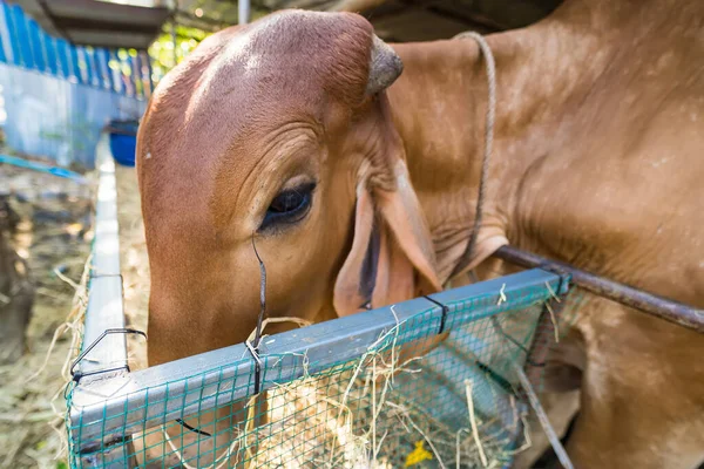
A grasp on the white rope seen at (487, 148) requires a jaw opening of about 1.6 cm.
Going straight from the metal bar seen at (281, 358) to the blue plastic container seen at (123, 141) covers 293.1 cm.
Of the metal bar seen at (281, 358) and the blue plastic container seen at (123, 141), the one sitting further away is the blue plastic container.
